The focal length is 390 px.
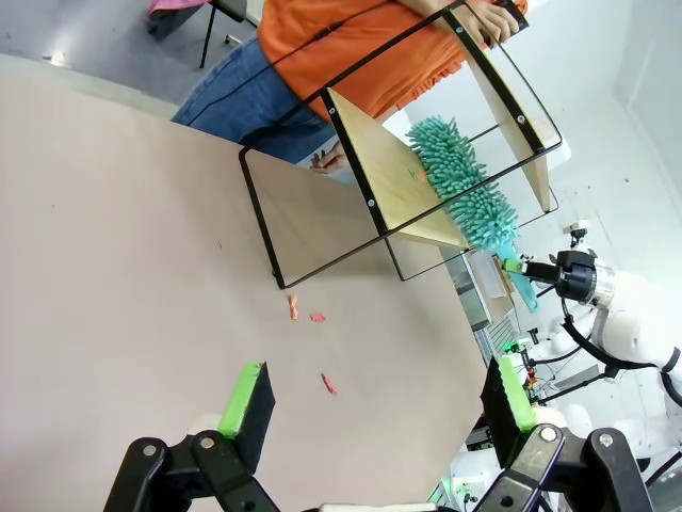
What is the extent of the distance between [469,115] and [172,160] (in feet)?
10.043

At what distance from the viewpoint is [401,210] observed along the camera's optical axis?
462mm

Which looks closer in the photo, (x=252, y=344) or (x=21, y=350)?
(x=21, y=350)

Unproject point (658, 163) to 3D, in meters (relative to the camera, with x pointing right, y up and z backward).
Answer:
(3.486, 1.077, -3.109)

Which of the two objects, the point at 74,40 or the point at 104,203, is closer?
the point at 104,203

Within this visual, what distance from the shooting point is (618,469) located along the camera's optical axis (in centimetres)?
7.4

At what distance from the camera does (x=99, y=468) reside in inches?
8.30

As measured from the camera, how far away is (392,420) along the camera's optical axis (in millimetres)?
552

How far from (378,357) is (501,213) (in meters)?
0.330

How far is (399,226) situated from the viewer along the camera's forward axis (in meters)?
0.405

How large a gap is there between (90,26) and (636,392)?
527.8 centimetres

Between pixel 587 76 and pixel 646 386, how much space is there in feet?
10.925

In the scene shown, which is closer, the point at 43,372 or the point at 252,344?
the point at 43,372

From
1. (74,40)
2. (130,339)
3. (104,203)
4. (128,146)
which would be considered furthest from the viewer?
(74,40)

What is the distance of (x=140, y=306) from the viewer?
0.304 meters

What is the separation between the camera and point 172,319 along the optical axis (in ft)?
1.077

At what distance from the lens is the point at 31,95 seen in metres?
0.266

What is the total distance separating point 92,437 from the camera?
0.219 meters

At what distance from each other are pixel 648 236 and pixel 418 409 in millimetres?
4102

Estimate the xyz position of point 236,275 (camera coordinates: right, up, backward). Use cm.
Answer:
(-11.8, -1.6, -42.2)

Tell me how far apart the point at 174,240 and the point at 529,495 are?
0.372 m

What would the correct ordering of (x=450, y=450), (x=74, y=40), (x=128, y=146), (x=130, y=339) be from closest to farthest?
1. (x=130, y=339)
2. (x=128, y=146)
3. (x=450, y=450)
4. (x=74, y=40)

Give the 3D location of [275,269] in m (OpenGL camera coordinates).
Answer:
(-0.083, -0.009, -0.482)
